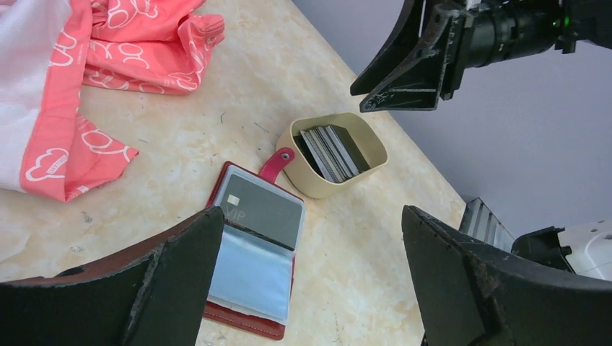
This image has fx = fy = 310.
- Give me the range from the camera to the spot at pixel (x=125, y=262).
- The spot at pixel (x=125, y=262) sits about 8.0cm away.
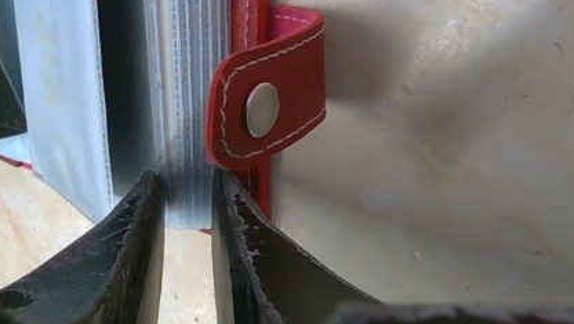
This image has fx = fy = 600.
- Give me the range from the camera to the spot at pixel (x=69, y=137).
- The spot at pixel (x=69, y=137) sits about 15.3cm away.
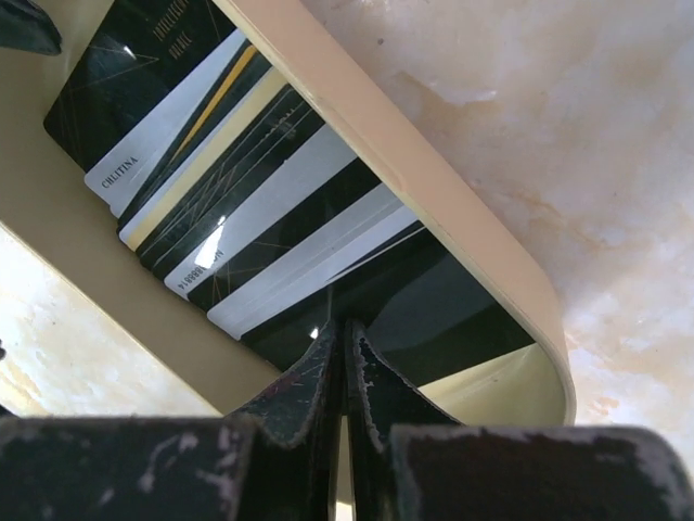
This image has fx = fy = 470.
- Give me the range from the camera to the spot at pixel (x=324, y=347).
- The spot at pixel (x=324, y=347) sits about 11.6cm away.
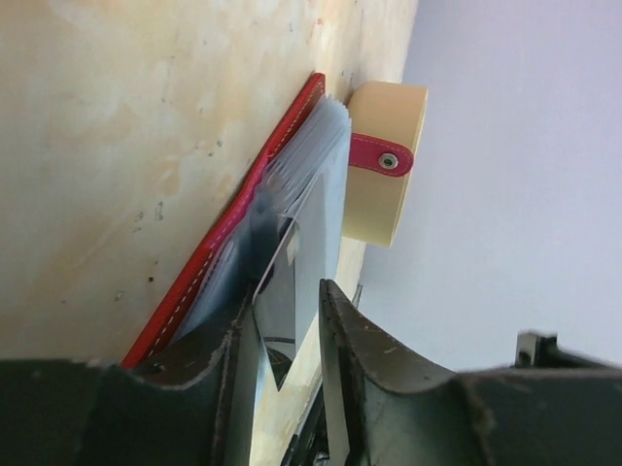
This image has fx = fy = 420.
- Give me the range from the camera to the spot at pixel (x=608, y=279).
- The spot at pixel (x=608, y=279) sits about 66.4cm away.
